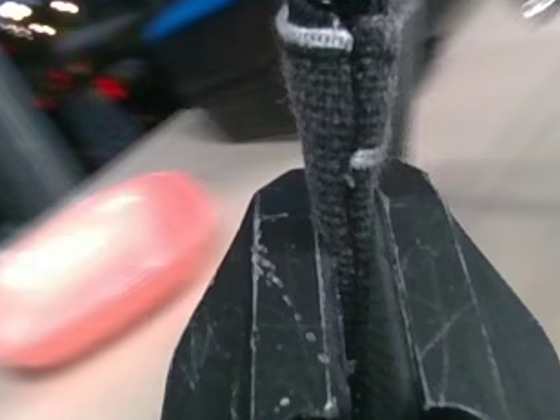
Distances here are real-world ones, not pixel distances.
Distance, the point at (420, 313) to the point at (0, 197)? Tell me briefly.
approx 860 millimeters
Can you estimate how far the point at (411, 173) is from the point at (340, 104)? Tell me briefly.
roughly 13 millimeters
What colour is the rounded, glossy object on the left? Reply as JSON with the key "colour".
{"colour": "pinkish red"}
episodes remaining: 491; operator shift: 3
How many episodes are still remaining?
491 episodes
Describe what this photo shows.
A scuffed black gripper reaches over a pale surface, with dark, worn-looking fabric-like strips running down its middle. A blurry, glossy pinkish-red object with rounded ends lies to the left. The background is dark and out of focus, with a patch of blue, some red spots and a few bright lights.
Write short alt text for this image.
Scuffed black gripper beside a blurry pinkish-red object
